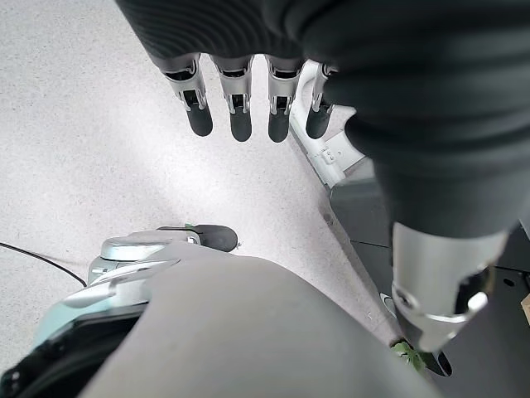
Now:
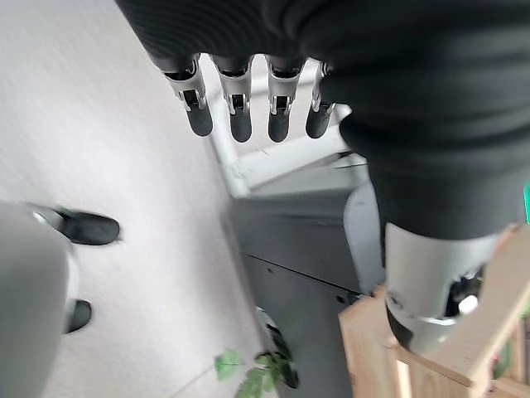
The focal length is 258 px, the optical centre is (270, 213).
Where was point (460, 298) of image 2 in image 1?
on the gripper
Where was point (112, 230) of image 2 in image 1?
[230, 237]
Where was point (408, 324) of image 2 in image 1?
on the gripper
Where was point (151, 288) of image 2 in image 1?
hidden
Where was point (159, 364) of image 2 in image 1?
hidden
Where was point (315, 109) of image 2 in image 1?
on the gripper
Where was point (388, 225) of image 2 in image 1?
on the gripper
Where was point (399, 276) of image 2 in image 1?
on the gripper
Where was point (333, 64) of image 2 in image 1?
on the gripper
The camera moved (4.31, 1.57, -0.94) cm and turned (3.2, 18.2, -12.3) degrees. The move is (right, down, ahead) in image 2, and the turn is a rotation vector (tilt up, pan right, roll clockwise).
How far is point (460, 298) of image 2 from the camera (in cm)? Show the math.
Match in image 1: it moves with the camera, so can't triangulate
Estimated depth ≈ 7.5 cm
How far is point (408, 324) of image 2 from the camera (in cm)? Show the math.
Match in image 1: it moves with the camera, so can't triangulate
Estimated depth ≈ 8.8 cm
